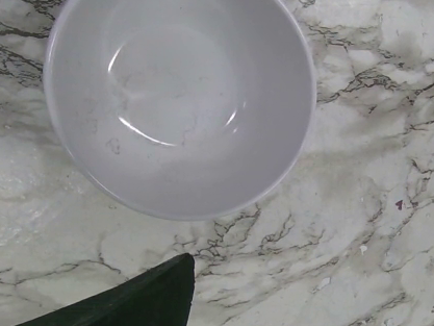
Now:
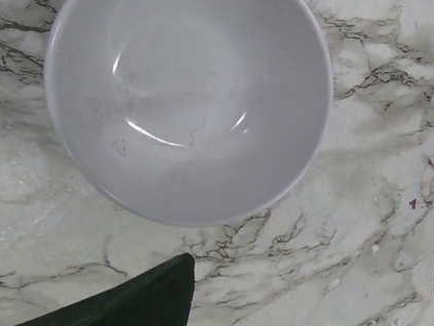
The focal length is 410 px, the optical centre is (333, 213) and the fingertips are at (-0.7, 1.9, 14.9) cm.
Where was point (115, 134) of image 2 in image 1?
[109, 134]
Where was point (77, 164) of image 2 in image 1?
[74, 158]
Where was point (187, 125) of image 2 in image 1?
[179, 126]
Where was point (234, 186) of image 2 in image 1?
[224, 184]
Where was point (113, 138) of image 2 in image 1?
[108, 137]
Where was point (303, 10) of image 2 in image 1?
[286, 16]
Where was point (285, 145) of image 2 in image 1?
[272, 144]
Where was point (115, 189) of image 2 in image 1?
[110, 185]
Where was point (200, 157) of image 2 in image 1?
[191, 157]
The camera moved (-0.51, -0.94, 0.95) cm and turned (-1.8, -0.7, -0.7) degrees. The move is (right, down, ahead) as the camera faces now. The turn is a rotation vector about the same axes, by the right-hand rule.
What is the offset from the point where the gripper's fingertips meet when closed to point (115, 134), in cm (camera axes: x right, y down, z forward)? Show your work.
Same point in image 1: (109, 134)
Lens distortion: small
Without the rotation = (109, 134) rotated by (1.8, 0.7, 0.7) degrees = (115, 118)
Disparity in y = 118 - 134 = -16 px
Pixels from centre = 118 - 213 = -95 px
Depth = (focal length × move down - pixels from centre × move ahead) / disparity = (410 × (-0.94) - (-95) × 0.95) / (-16) = (-385.4 - (-90.25)) / (-16) = -295.15 / (-16) = 18.4 cm
Right of the camera = (x - centre x) × depth / focal length = (115 - 333) × 18.4 / 410 = -9.8 cm
Down from the camera = (y - centre y) × depth / focal length = (134 - 213) × 18.4 / 410 = -3.5 cm
Offset = (right, down, depth) - fingertips = (-9.8, -3.5, 18.4) - (-0.7, 1.9, 14.9) = (-9.1, -5.4, 3.5) cm
If I closed now, would that point be between the fingertips? no
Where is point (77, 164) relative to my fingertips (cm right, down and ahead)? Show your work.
Same point in image 1: (74, 158)
Lens distortion: small
Without the rotation = (74, 158) rotated by (1.8, 0.7, 0.7) degrees = (80, 142)
Disparity in y = 142 - 164 = -22 px
Pixels from centre = 142 - 213 = -71 px
Depth = (focal length × move down - pixels from centre × move ahead) / disparity = (410 × (-0.94) - (-71) × 0.95) / (-22) = (-385.4 - (-67.45)) / (-22) = -317.95 / (-22) = 14.5 cm
Right of the camera ≈ -9.2 cm
Down from the camera ≈ -1.8 cm
Offset = (right, down, depth) - fingertips = (-9.2, -1.8, 14.5) - (-0.7, 1.9, 14.9) = (-8.5, -3.7, -0.4) cm
If I closed now, would that point be between the fingertips? no
